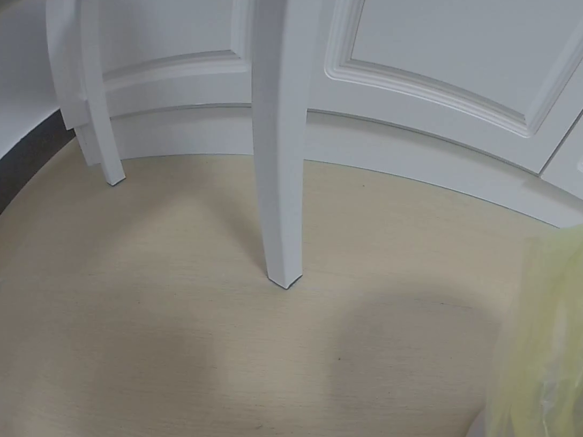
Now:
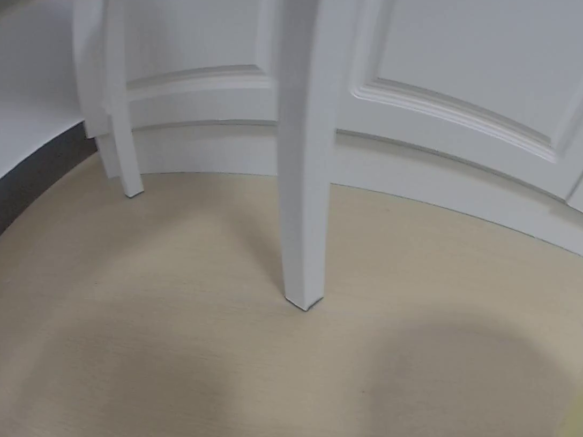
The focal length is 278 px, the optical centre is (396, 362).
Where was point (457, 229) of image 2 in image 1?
[430, 203]
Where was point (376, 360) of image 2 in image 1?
[350, 331]
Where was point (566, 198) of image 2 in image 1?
[539, 172]
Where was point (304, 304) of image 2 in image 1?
[285, 283]
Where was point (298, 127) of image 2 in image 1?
[270, 134]
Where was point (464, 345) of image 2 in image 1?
[430, 315]
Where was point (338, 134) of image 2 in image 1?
[311, 113]
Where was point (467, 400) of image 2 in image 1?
[431, 365]
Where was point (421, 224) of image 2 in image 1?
[395, 199]
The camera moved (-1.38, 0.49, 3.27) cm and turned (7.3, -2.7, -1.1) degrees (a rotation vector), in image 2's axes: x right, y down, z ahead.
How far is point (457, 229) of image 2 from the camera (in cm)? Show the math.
Match in image 1: (430, 203)
Lens distortion: too large to triangulate
Estimated depth ≈ 38.2 cm
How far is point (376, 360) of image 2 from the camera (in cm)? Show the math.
Match in image 1: (350, 331)
Lens distortion: small
Without the rotation = (350, 331) rotated by (-7.3, 2.7, 1.1) degrees = (364, 366)
Disparity in x = 364 - 376 = -12 px
Pixels from centre = 364 - 396 = -32 px
Depth = (focal length * move right - pixels from centre * move ahead) / disparity = (278 * (-1.38) - (-32) * 3.27) / (-12) = (-383.64 - (-104.64)) / (-12) = -279 / (-12) = 23.2 cm
